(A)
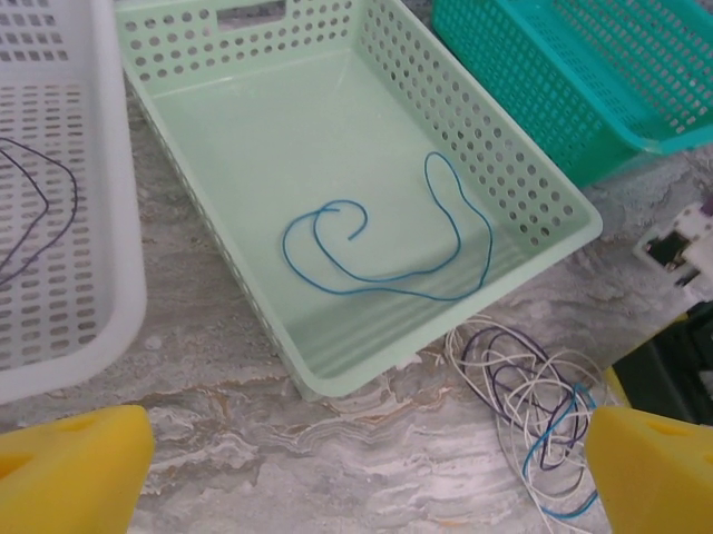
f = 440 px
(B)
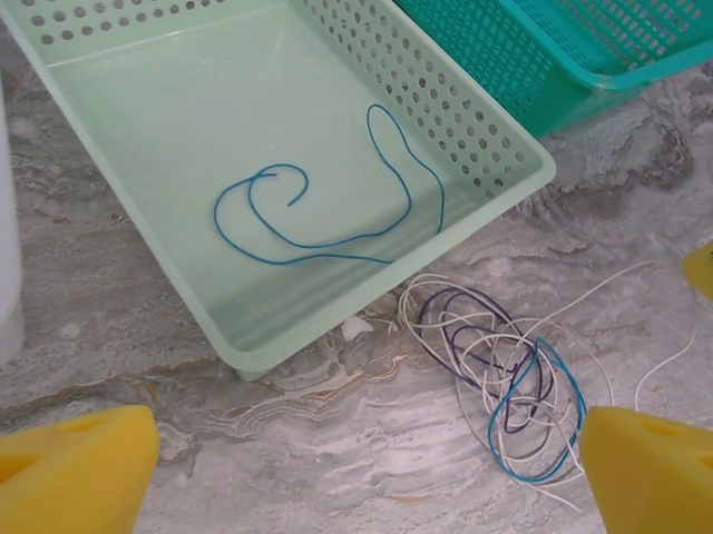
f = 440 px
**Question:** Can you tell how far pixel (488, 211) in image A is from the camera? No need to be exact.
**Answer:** 409 mm

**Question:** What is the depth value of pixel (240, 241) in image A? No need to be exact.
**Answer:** 343 mm

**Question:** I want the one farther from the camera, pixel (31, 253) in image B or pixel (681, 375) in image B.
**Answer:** pixel (681, 375) in image B

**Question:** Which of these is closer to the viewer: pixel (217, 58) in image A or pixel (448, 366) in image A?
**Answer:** pixel (448, 366) in image A

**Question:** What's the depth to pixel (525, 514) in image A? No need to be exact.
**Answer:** 295 mm

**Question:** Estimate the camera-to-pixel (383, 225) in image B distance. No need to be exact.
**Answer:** 346 mm

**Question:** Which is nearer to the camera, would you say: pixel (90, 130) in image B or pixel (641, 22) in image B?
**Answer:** pixel (90, 130) in image B

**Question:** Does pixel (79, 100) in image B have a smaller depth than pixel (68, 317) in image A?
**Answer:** no

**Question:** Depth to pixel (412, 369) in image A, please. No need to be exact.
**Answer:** 327 mm

